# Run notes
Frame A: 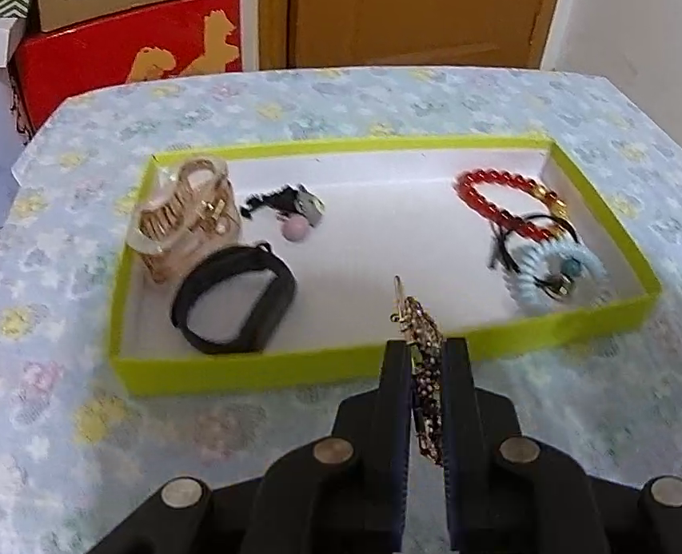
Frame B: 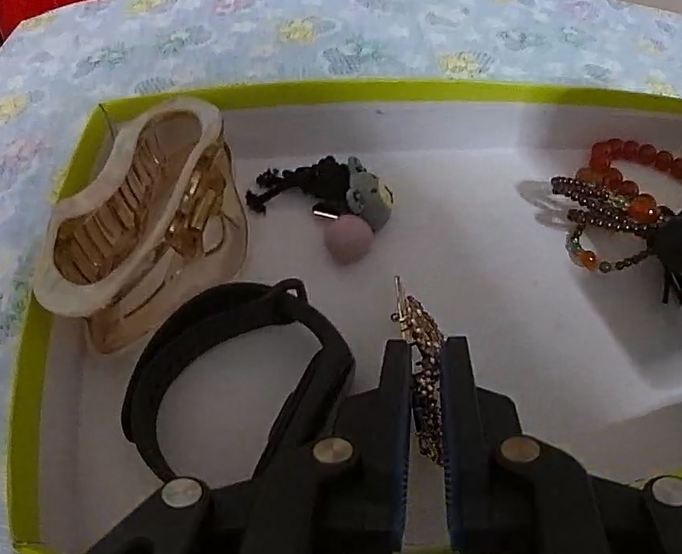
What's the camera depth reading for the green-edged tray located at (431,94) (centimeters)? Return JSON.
{"result_cm": 17.4}
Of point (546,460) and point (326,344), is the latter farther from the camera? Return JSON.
{"result": true}
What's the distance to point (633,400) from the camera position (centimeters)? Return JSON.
{"result_cm": 13.5}
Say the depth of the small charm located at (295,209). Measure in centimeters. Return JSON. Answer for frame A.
{"result_cm": 28.6}
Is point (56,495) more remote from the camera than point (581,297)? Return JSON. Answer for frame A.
{"result": false}
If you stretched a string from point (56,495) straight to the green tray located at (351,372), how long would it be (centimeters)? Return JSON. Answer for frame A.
{"result_cm": 15.1}
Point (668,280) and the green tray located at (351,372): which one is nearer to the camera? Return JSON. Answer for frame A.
{"result": "green tray located at (351,372)"}
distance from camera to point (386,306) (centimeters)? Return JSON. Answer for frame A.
{"result_cm": 25.5}
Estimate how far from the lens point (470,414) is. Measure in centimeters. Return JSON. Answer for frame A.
{"result_cm": 9.2}
